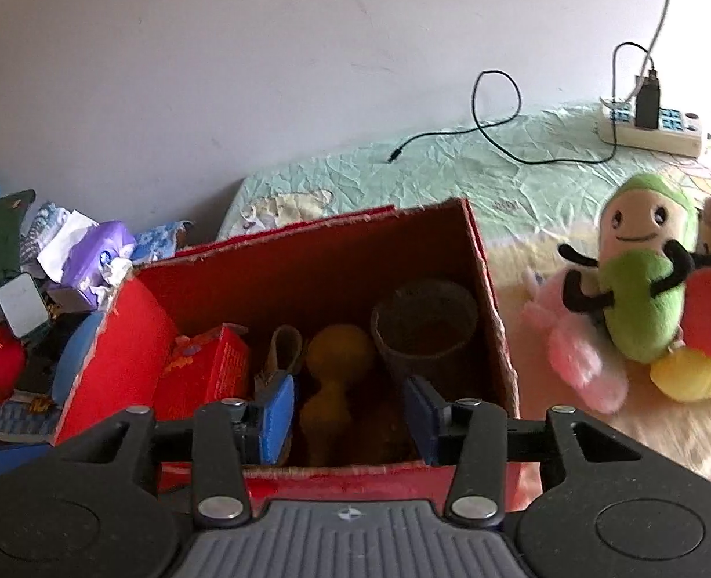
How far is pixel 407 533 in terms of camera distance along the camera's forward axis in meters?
0.05

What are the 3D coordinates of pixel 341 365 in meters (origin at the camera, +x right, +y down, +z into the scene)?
(-0.010, 0.059, 0.330)

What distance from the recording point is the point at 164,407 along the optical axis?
0.33 m

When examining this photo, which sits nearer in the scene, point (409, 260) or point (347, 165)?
point (409, 260)

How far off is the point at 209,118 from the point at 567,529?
734 mm

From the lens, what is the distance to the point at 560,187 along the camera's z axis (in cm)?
48.1

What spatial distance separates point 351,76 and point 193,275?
0.42 meters

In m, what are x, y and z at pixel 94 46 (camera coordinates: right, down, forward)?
(-0.440, -0.404, 0.544)

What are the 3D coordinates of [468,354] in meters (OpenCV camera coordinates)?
(0.082, 0.047, 0.304)

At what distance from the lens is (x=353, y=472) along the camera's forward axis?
0.593 ft

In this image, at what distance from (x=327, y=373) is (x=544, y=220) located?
0.972ft

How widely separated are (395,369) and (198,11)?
23.11 inches

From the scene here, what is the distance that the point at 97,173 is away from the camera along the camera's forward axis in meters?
0.71

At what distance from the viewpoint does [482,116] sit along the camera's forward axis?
25.34 inches

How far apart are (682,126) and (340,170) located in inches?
20.70

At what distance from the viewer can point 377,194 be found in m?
0.57

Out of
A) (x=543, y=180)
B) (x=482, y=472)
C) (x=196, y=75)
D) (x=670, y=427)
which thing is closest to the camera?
(x=482, y=472)

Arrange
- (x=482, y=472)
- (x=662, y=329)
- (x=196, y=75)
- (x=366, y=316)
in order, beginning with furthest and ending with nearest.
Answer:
(x=196, y=75)
(x=366, y=316)
(x=662, y=329)
(x=482, y=472)

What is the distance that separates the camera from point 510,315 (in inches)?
14.70

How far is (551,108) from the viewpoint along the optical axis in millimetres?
618

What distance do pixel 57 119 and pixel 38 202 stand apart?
16.3 centimetres

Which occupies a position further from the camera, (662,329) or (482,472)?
(662,329)
